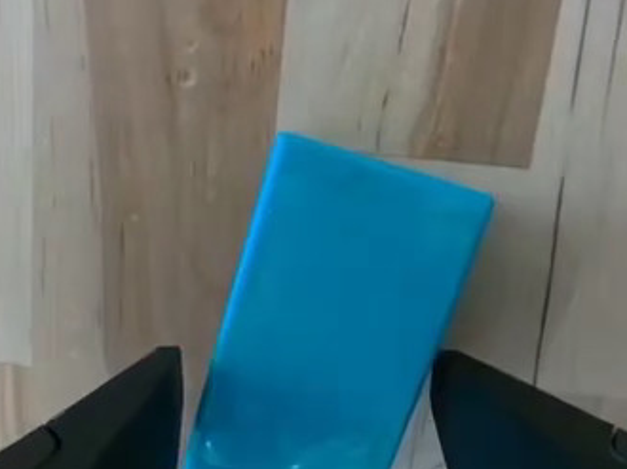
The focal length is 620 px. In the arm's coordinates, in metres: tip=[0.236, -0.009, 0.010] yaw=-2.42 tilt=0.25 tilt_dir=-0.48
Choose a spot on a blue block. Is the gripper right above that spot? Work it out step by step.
Blue block: at (367, 228)
Spot straight below the gripper: (307, 387)
Offset right in the image ≈ 0.008 m
Offset up in the image ≈ 0.029 m
Image right, in the arm's axes = (cos(yaw), sin(yaw)) = (cos(-2.42), sin(-2.42)) = (-0.751, -0.661)
Image up, in the arm's axes = (-sin(yaw), cos(yaw)) = (0.661, -0.751)
Move = offset right * image right + offset up * image up = 0.008 * (-0.751, -0.661) + 0.029 * (0.661, -0.751) = (0.013, -0.027) m
Target = tip + move = (0.236, -0.009) + (0.013, -0.027) = (0.249, -0.036) m
Distance to move = sqrt(0.013^2 + (-0.027)^2) = 0.030 m
Lined up (within 0.02 m)? 0.030 >= 0.02, so no
